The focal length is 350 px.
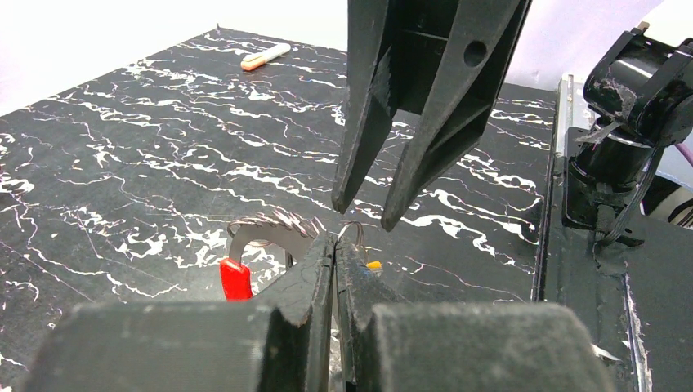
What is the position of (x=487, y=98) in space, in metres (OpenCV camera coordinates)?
(0.070, -0.048, 0.166)

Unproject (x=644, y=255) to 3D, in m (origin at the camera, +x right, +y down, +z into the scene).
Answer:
(0.280, 0.051, 0.321)

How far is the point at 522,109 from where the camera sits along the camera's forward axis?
0.528 m

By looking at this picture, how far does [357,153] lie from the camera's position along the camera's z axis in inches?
6.23

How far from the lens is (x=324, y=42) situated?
2.365 ft

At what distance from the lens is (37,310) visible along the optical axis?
0.897 ft

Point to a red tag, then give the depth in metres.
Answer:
(234, 280), 0.177 metres

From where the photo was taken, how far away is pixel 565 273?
0.310 m

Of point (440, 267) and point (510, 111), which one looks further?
point (510, 111)

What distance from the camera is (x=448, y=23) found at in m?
0.155

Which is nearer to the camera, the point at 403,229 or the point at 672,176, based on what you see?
the point at 403,229

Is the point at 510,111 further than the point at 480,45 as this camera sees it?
Yes

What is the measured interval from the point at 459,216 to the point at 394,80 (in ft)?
0.722

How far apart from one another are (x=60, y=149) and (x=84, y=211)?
14.4 centimetres

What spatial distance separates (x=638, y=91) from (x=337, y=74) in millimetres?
420

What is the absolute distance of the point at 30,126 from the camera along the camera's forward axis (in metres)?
0.474

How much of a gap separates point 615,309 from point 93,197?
502 millimetres

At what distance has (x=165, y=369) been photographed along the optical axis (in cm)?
2.9
